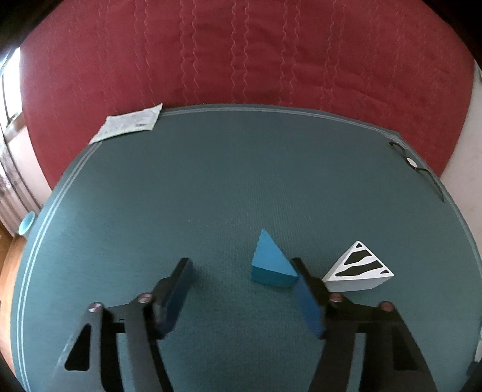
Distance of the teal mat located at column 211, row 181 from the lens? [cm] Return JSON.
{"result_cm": 18.4}
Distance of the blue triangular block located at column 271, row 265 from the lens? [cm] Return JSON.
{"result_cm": 10.2}
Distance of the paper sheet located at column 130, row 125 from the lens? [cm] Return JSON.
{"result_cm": 26.9}
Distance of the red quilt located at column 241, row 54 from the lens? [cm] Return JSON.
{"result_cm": 26.2}
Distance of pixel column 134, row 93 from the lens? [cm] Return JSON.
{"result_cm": 28.7}
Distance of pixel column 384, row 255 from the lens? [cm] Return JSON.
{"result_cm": 13.4}
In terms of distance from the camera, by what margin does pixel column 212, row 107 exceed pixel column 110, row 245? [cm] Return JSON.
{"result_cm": 19.0}
